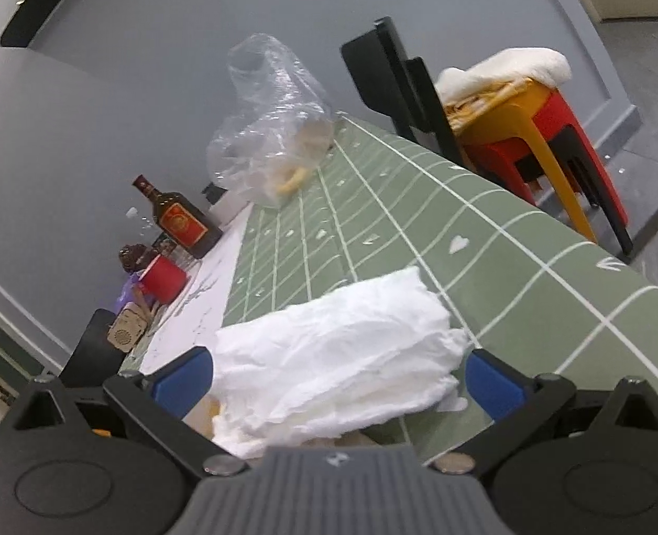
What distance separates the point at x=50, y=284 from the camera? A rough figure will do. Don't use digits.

one hundred six centimetres

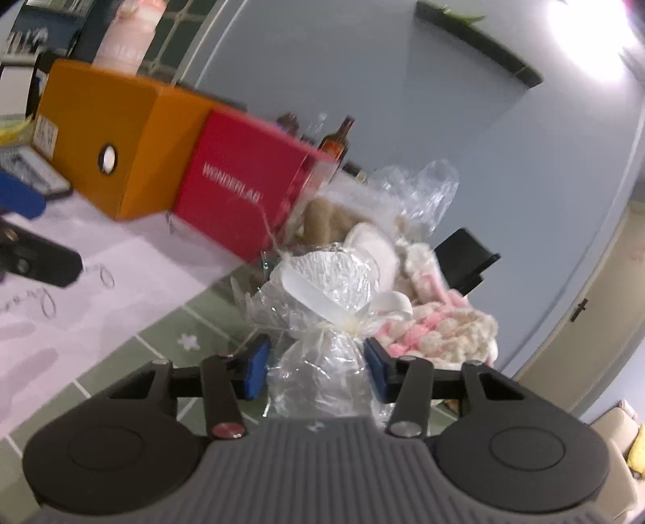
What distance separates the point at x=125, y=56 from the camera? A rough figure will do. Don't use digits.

twenty-seven centimetres

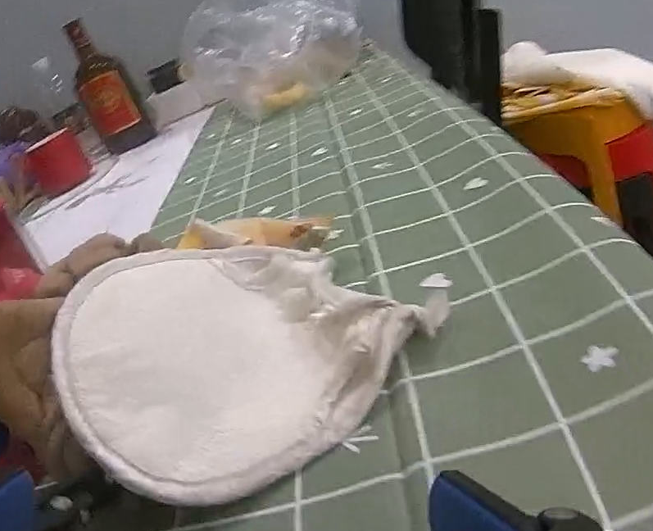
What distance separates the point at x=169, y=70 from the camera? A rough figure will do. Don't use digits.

one hundred five centimetres

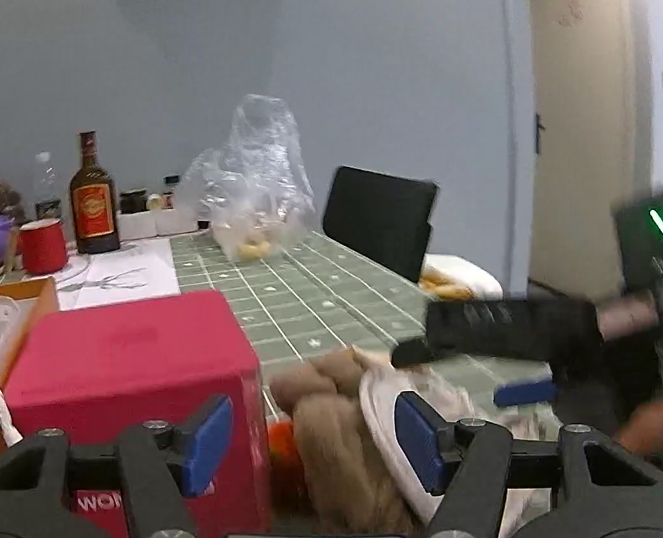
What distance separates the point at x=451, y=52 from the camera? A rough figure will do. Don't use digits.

one hundred thirty centimetres

